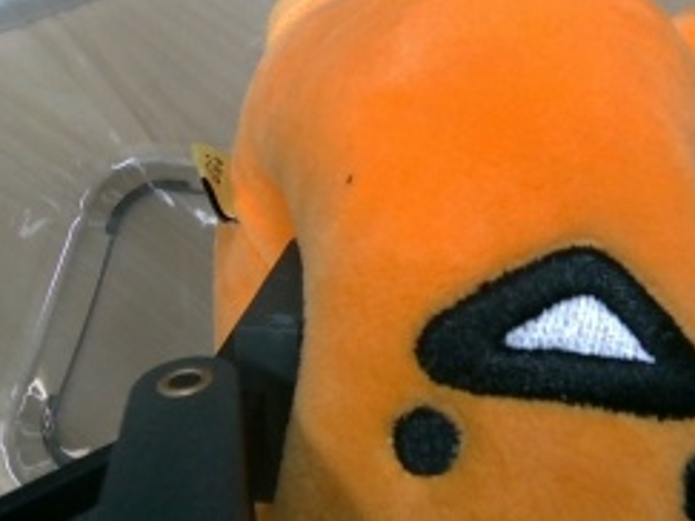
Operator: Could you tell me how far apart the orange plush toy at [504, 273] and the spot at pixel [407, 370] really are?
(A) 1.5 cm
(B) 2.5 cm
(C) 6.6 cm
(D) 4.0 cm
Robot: A
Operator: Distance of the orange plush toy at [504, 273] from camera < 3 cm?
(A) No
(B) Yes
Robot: A
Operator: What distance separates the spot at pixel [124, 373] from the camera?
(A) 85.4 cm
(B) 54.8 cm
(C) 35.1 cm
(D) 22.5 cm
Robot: D
